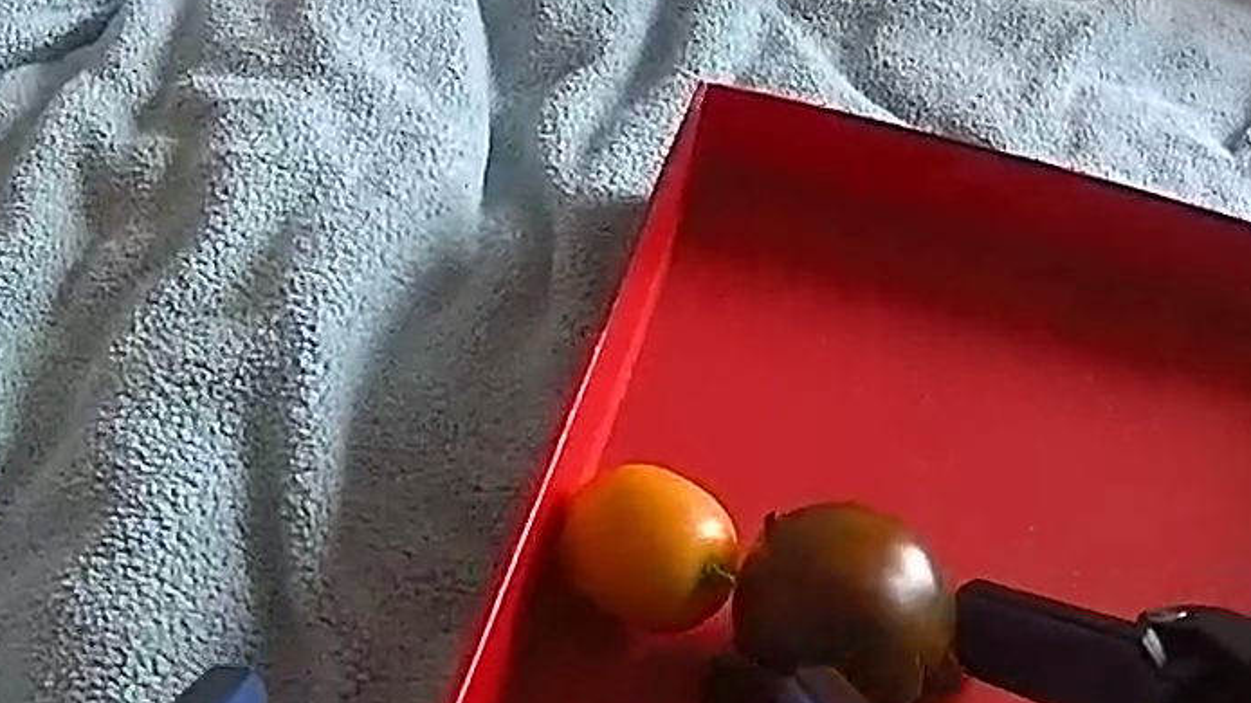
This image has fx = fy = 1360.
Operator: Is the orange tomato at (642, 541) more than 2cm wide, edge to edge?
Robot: yes
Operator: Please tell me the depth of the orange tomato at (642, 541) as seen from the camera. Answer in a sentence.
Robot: The orange tomato at (642, 541) is at a depth of 23.6cm.
